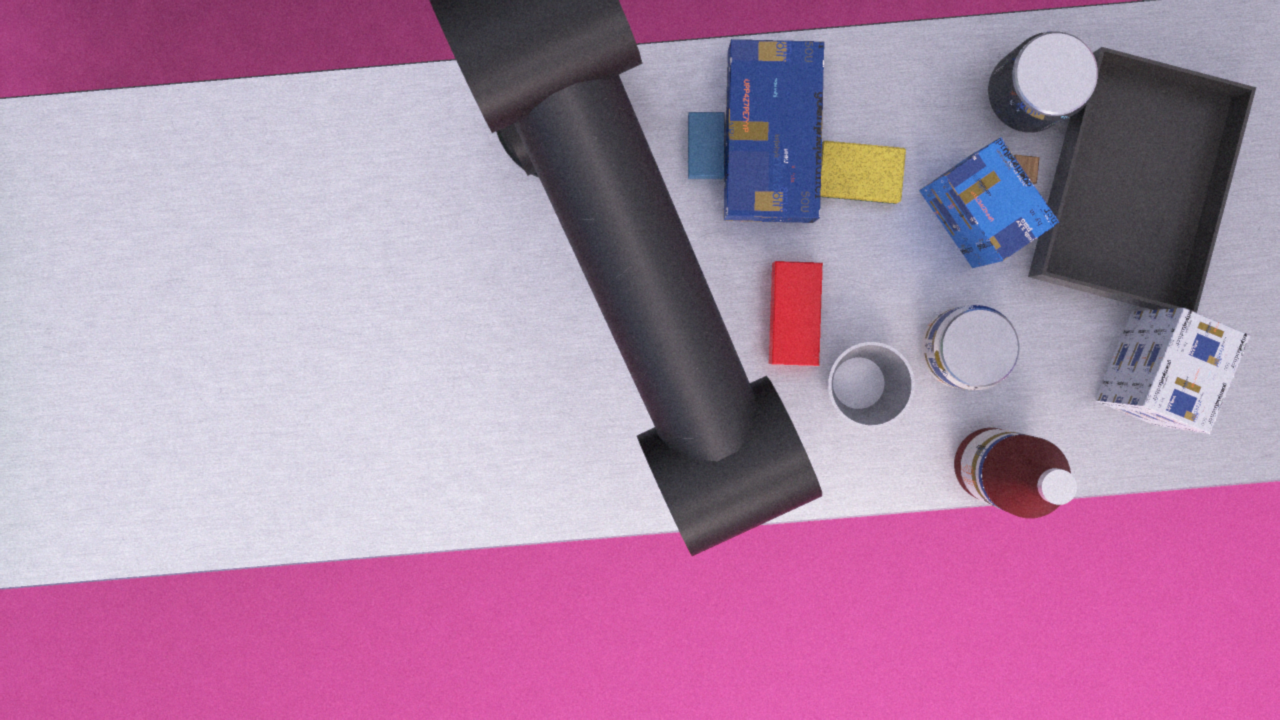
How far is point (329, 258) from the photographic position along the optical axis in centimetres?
183.2

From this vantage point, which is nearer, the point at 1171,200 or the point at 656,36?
the point at 1171,200

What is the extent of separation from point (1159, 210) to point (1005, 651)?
0.83 metres

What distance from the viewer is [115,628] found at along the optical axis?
244.8 centimetres

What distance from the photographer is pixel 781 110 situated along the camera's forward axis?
176.1 centimetres

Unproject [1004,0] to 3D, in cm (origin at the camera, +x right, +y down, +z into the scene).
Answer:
(49.9, -49.2, 244.1)

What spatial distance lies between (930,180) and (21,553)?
1011mm

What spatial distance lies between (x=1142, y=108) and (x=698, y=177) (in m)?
0.46

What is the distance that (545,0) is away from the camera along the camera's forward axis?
114.7 cm

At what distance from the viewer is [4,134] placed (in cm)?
183.2

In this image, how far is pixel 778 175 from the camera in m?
1.76

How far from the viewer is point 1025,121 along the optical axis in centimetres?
176.5

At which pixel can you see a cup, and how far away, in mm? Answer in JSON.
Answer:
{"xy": [871, 385], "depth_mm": 1828}

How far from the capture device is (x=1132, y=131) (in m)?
1.83

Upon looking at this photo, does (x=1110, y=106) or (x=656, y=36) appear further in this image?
(x=656, y=36)

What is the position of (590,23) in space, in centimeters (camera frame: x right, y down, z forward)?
(-3.2, -21.7, 115.2)

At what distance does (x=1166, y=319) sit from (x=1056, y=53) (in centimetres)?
27.5

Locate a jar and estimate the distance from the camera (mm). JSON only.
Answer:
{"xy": [1043, 81], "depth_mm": 1708}
